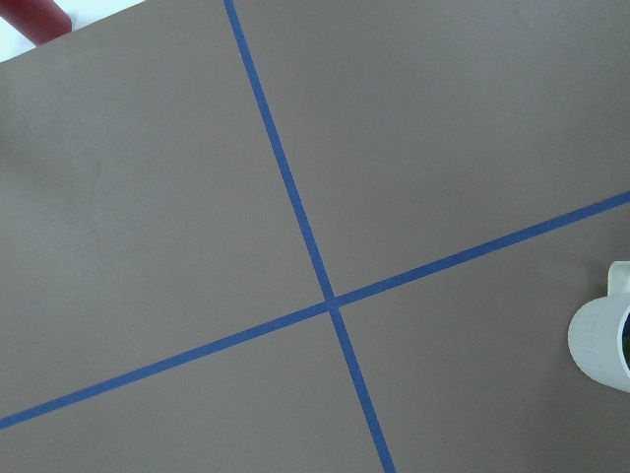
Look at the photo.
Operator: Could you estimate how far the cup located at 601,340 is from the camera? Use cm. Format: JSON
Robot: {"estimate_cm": 34.0}
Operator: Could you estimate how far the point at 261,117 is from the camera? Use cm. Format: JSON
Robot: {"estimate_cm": 48.6}
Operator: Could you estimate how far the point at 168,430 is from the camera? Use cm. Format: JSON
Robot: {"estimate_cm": 43.8}
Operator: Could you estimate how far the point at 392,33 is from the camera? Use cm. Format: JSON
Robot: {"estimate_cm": 48.5}
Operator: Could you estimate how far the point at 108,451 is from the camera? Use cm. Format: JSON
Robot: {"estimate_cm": 44.2}
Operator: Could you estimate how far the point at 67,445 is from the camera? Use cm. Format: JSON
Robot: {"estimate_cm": 44.8}
